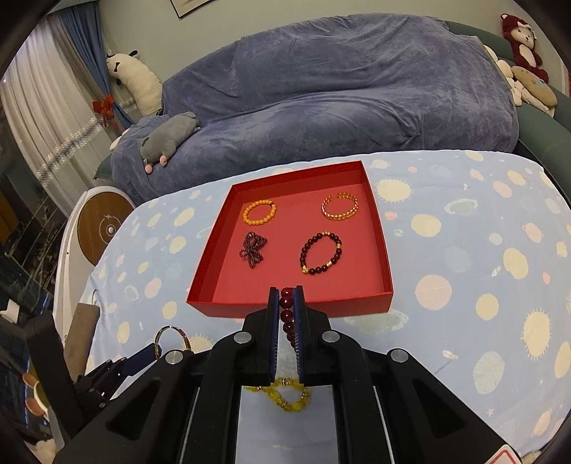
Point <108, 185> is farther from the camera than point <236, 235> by 24.9 in.
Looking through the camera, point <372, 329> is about 8.4 in away.
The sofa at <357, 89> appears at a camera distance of 35.4 in.
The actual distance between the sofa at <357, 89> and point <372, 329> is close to 44.8 in.
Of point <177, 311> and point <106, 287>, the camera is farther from point <106, 287>.
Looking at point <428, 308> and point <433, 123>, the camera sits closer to point <428, 308>.
